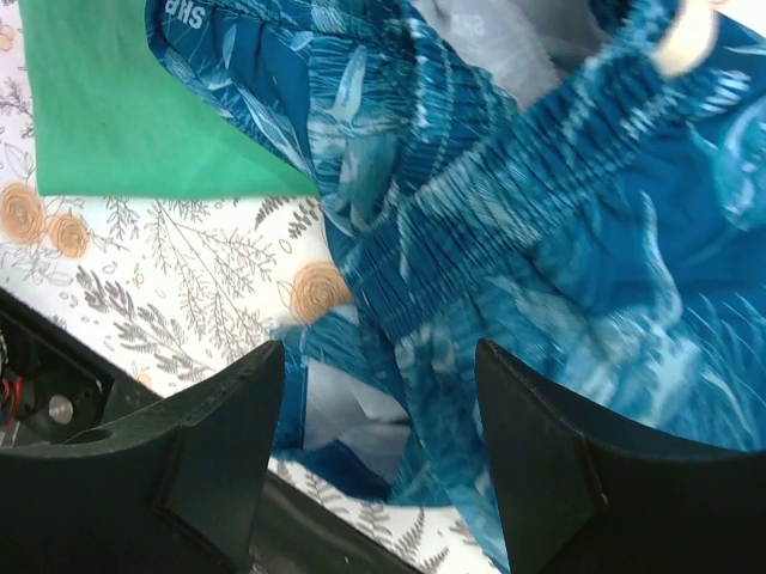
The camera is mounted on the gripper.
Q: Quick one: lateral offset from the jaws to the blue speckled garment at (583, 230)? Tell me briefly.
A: Best guess: 6.8 centimeters to the right.
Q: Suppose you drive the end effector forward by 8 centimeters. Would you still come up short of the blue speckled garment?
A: nope
